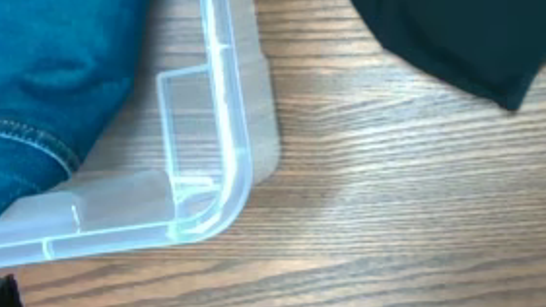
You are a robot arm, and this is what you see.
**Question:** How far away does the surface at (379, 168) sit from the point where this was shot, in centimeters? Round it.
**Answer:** 37 cm

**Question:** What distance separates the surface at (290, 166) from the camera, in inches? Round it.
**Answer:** 15 in

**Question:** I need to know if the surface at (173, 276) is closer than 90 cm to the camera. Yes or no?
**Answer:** yes

